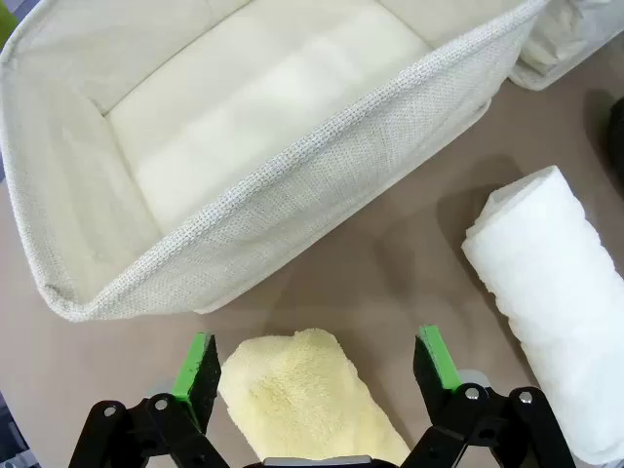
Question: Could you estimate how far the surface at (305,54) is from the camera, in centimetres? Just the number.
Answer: 26.4

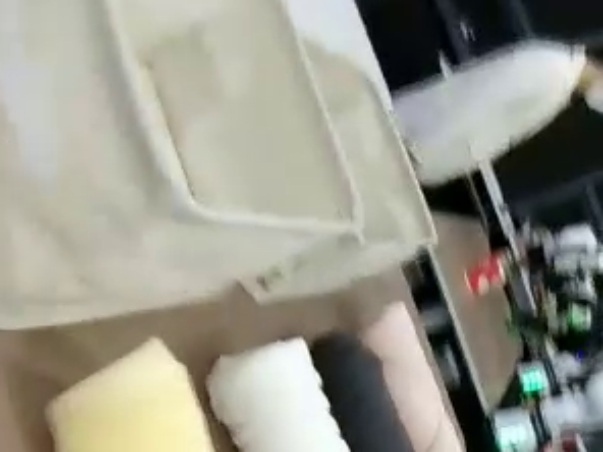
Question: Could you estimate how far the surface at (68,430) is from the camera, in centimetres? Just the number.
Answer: 35.1

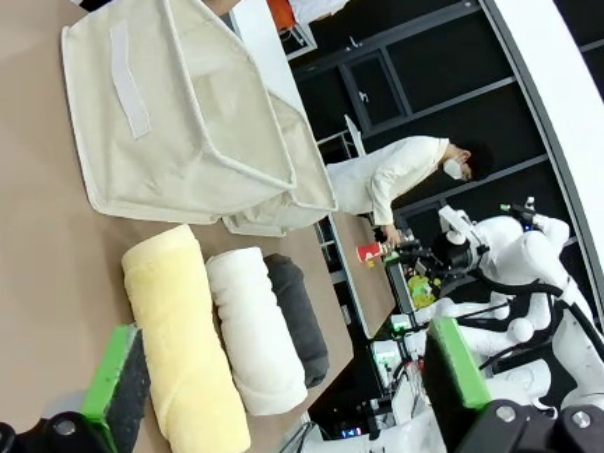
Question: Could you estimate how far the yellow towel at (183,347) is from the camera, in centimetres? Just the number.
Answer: 43.4

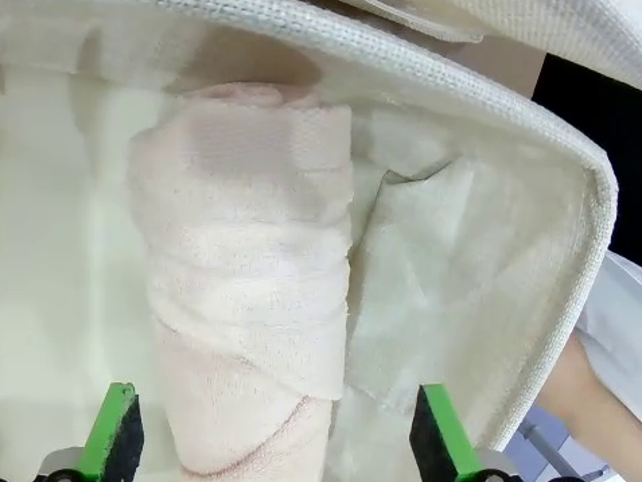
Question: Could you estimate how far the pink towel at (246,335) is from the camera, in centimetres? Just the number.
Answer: 15.9

